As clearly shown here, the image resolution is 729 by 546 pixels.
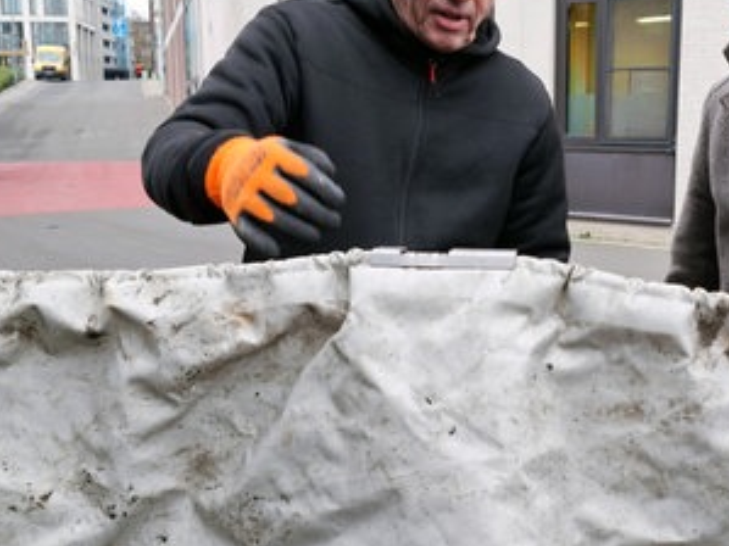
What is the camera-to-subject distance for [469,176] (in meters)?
2.46

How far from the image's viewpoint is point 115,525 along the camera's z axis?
143 cm

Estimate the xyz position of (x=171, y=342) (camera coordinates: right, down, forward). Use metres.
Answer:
(-0.22, 0.08, 1.39)

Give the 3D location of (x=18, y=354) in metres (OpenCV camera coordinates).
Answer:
(-0.41, 0.10, 1.45)

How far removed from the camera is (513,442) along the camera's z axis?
4.23 ft

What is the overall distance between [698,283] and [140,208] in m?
15.9

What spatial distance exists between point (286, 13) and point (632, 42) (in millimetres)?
10990

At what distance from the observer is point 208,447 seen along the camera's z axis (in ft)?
4.60

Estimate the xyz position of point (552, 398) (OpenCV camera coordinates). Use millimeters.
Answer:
(210, 140, 1303)

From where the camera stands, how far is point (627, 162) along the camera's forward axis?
12.9m

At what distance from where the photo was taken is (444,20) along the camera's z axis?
7.52ft

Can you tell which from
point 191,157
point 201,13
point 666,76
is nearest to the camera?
point 191,157

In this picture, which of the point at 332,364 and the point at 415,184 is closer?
the point at 332,364

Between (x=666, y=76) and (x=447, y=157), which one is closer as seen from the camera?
(x=447, y=157)

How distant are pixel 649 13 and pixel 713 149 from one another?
1065cm

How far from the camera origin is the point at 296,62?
236 cm

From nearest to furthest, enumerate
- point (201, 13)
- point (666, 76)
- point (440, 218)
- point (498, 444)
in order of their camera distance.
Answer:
point (498, 444), point (440, 218), point (666, 76), point (201, 13)

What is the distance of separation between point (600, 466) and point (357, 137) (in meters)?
1.19

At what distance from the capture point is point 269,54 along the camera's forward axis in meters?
2.33

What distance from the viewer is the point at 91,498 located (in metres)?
1.44

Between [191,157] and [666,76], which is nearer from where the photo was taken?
[191,157]

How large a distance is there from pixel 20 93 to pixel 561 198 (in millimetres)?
58958

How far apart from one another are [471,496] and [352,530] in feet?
0.48
